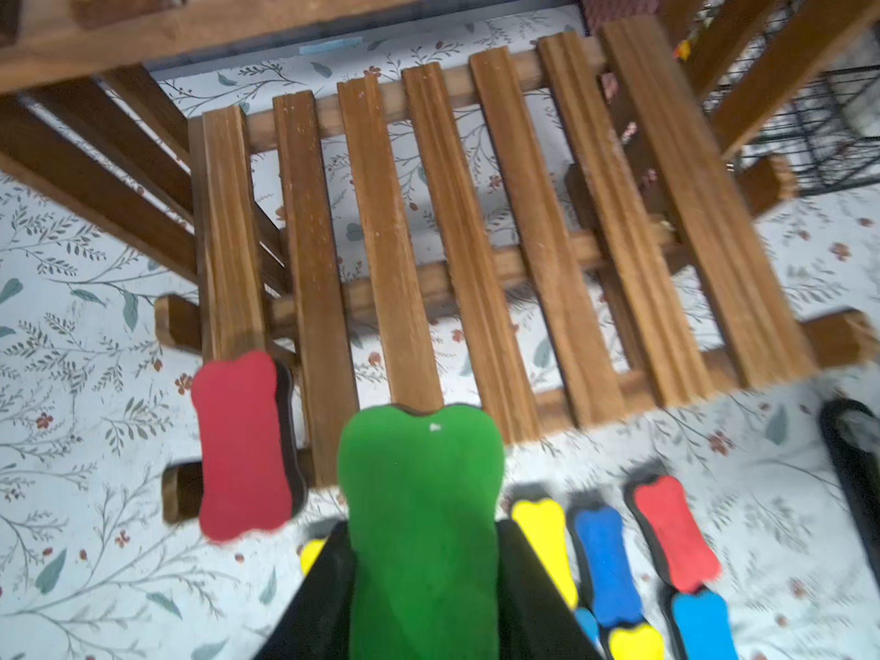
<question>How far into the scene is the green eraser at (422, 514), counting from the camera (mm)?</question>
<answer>84 millimeters</answer>
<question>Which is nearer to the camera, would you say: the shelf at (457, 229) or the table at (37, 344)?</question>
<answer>The shelf</answer>
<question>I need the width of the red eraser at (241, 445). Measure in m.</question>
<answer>0.037 meters</answer>
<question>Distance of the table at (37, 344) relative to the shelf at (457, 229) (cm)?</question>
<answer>41.7 centimeters</answer>
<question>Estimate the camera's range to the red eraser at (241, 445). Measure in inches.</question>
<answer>5.9 inches</answer>
